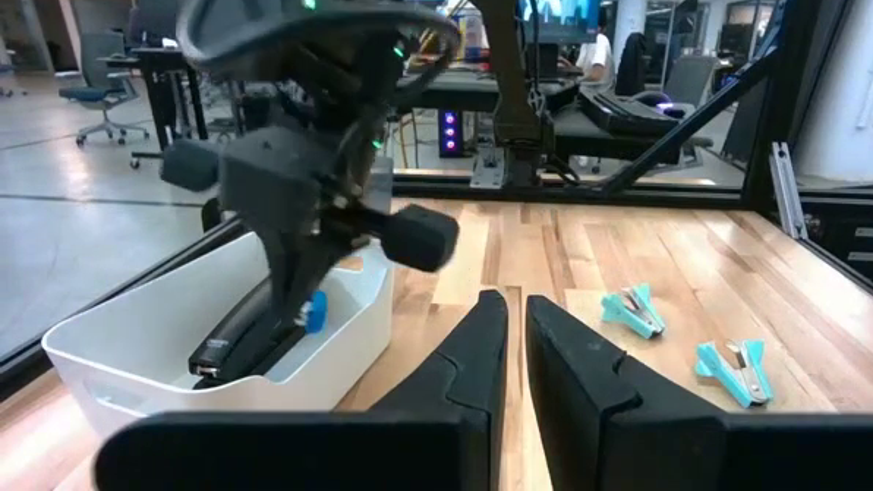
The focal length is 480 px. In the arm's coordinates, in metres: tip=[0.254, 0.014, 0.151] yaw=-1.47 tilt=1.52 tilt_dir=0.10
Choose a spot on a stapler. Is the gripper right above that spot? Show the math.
Stapler: pixel (235, 336)
Spot straight below the gripper: below the picture
Gap right in the picture ~ -0.182 m
Gap up in the picture ~ 0.189 m
Picture right, in the arm's axes = (cos(yaw), sin(yaw)) = (cos(-1.47), sin(-1.47)) = (0.101, -0.995)
Picture up, in the arm's axes = (-sin(yaw), cos(yaw)) = (0.995, 0.101)
Move = gap right * picture right + gap up * picture up = -0.182 * (0.101, -0.995) + 0.189 * (0.995, 0.101) = (0.170, 0.200) m
New position = tip + move = (0.254, 0.014) + (0.170, 0.200) = (0.424, 0.214) m
Length of the move = sqrt(0.170**2 + 0.200**2) = 0.262 m
Lined up (within 0.02 m)? 0.262 >= 0.02, so no
